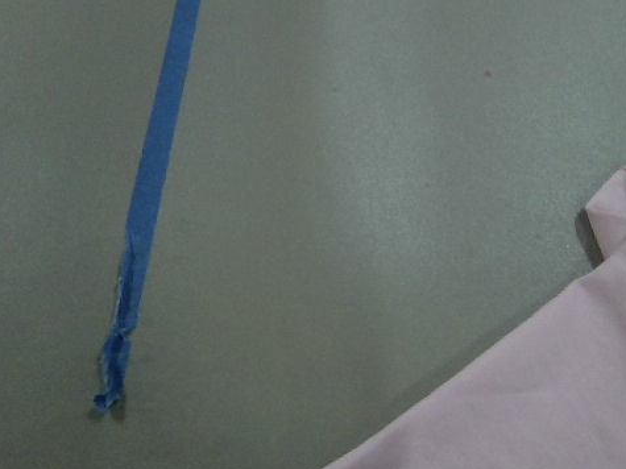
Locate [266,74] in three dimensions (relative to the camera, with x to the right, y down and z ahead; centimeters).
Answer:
(-1.8, -6.1, 23.8)

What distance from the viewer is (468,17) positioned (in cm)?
25.4

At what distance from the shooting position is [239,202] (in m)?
0.214

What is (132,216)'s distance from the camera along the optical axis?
21.1cm

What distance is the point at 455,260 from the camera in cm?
20.6

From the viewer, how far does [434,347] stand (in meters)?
0.193

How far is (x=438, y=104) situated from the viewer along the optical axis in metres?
0.234

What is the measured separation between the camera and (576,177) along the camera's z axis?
0.222 m

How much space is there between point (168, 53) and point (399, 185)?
4.09 inches

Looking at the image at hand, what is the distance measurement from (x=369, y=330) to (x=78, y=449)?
0.306ft

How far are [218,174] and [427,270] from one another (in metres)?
0.081

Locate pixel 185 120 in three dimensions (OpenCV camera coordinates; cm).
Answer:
(-4.7, -4.2, 22.8)

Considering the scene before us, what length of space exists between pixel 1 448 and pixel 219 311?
0.073m

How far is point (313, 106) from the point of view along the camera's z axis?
0.763ft

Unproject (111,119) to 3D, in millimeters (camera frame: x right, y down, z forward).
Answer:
(-73, -42, 228)

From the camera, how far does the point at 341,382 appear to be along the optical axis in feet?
0.616

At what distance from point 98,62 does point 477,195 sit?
15.1cm

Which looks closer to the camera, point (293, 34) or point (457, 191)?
point (457, 191)

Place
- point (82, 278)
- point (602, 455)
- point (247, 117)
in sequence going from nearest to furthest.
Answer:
point (602, 455) < point (82, 278) < point (247, 117)

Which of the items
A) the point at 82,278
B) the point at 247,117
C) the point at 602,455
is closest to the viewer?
the point at 602,455

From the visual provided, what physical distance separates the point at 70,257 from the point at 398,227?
0.110 metres

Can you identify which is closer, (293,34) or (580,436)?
(580,436)

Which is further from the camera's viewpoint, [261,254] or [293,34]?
[293,34]
